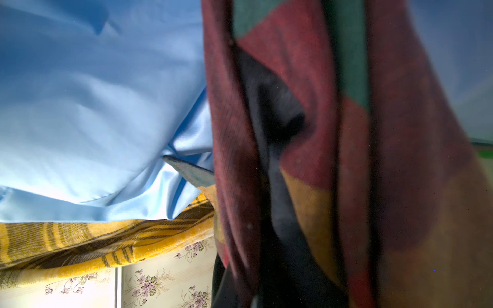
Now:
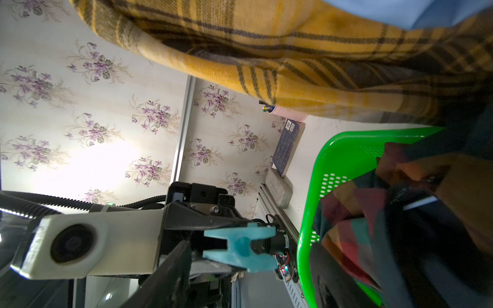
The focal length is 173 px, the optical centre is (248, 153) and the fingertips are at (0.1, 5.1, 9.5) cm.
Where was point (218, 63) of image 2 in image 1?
[87, 262]
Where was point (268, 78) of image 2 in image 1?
[126, 253]
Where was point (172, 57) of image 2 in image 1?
[47, 277]
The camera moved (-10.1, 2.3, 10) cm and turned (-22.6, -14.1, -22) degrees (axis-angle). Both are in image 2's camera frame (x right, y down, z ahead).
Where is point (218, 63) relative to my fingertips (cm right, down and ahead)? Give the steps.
In image 1: (87, 262)
Lens distortion: small, but non-square pixels can throw off triangulation
Depth ≈ 11.4 cm
Right of the camera ≈ -1.9 cm
Down from the camera ≈ -5.5 cm
Offset = (right, down, depth) - fingertips = (-1.9, -5.5, 11.4) - (0.1, 5.1, 9.5) = (-2.0, -10.6, 1.9) cm
Between the fingers? no
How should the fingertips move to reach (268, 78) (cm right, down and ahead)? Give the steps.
In image 1: (126, 253)
Lens distortion: small
Without the rotation = (126, 253) rotated by (22.6, 14.1, 22) degrees = (177, 136)
Disparity in x = 177 - 268 = -91 px
Pixels from centre = 177 - 248 = -71 px
Depth = (focal length × move right - pixels from centre × move ahead) / disparity = (173 × (-10.1) - (-71) × 10) / (-91) = (-1747.3 - (-710)) / (-91) = -1037.3 / (-91) = 11.4 cm
Right of the camera ≈ 1.3 cm
Down from the camera ≈ -4.6 cm
Offset = (right, down, depth) - fingertips = (1.3, -4.6, 11.4) - (0.1, 5.1, 9.5) = (1.2, -9.7, 1.9) cm
Between the fingers? no
